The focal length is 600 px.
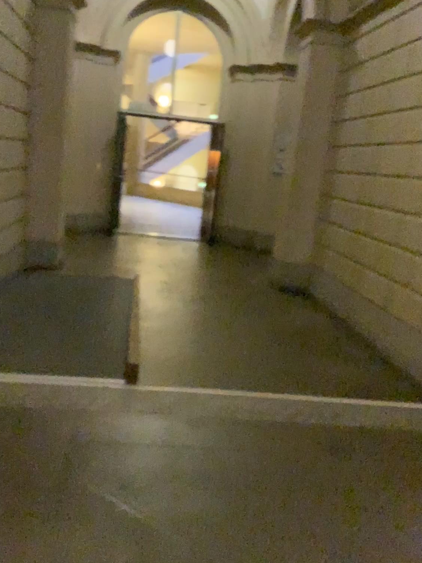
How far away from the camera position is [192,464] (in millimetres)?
2117

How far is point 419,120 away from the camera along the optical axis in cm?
464

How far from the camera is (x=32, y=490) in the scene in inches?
73.1

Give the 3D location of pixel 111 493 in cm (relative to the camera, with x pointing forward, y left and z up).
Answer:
(189, 31, -66)

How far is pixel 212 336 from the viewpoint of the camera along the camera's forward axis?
197 inches

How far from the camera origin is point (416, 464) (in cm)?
232

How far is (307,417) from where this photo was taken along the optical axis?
2.64 m

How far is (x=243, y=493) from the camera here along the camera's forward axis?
197cm

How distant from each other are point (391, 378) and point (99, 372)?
238 cm

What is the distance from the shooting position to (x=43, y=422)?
230 cm

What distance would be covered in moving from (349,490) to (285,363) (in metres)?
2.51

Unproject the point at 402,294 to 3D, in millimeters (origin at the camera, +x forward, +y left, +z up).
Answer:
(4762, -1509, -98)

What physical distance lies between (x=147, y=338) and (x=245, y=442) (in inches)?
96.6

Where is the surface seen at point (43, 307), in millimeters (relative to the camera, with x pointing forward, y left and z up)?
(4298, 1194, -190)

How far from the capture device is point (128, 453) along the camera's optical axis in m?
2.14
